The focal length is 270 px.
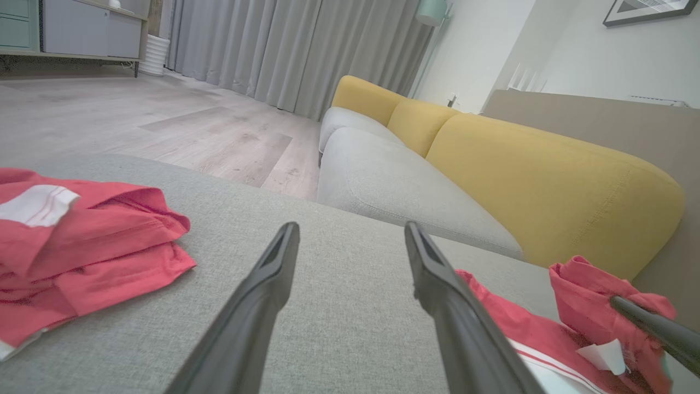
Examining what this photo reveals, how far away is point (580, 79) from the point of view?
1411 mm

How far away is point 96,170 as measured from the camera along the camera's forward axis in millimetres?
316

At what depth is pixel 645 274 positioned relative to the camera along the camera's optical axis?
725mm

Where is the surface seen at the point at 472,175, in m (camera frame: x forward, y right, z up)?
(1.162, 0.535, 0.148)

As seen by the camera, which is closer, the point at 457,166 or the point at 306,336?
the point at 306,336

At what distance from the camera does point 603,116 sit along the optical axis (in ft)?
3.217

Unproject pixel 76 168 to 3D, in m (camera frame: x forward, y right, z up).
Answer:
(0.307, -0.327, 0.049)

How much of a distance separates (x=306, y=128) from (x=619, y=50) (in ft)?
8.005

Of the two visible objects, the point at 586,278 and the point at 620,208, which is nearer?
the point at 586,278

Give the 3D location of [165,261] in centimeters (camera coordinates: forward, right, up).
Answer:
(20.2, -14.1, -4.0)

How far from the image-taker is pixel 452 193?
34.89 inches

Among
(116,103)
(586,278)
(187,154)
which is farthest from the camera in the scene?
(116,103)

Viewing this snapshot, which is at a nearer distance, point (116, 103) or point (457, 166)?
point (457, 166)

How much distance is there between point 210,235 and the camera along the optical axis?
0.265m

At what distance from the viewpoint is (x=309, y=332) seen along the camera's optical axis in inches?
8.12

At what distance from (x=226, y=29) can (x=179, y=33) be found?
53.8 cm

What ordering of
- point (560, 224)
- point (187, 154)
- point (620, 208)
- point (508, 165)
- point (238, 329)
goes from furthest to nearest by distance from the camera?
point (187, 154) > point (508, 165) > point (560, 224) > point (620, 208) > point (238, 329)

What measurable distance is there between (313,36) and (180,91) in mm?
1659

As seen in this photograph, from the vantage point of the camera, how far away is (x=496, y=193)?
982mm

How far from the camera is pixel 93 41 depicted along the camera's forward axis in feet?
5.576

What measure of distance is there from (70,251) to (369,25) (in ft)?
12.235

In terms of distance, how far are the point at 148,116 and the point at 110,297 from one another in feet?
6.007

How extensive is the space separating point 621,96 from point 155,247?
180.2 cm
